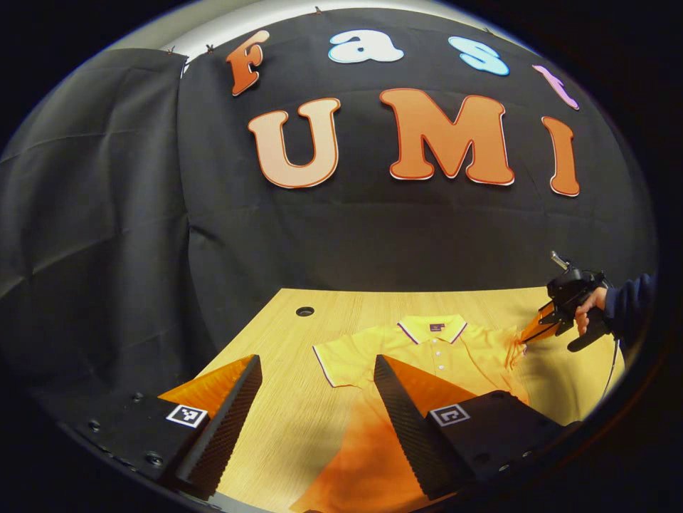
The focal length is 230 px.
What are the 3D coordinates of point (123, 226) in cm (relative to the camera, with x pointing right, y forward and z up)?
(-61.6, 41.9, 10.6)

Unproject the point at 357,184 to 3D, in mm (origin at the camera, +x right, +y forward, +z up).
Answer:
(51, 636, 239)

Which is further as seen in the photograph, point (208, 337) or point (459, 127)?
point (208, 337)

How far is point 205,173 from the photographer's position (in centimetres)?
63.1

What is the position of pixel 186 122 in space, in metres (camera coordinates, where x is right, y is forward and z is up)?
(-0.552, 0.552, 0.575)

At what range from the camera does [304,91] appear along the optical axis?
0.522 m

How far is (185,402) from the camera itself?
0.221ft

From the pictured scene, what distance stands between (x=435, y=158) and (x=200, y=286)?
885 mm

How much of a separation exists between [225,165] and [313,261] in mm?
490

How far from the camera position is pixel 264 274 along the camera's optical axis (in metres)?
0.789

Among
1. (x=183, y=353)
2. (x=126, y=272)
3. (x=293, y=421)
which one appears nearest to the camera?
(x=293, y=421)

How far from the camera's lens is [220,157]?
2.071 feet

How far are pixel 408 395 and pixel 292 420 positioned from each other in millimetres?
330

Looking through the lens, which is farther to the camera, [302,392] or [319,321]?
[319,321]

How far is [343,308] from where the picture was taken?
70.7 cm

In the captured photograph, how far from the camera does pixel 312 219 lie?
0.705 metres

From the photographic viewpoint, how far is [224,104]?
559mm

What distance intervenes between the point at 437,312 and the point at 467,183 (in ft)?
1.466

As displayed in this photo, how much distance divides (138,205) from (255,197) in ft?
1.308

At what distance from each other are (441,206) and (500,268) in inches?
12.83

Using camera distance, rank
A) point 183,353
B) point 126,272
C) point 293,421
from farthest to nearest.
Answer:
1. point 183,353
2. point 126,272
3. point 293,421

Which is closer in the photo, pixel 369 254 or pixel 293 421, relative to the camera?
pixel 293 421

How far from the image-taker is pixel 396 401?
10.0 centimetres
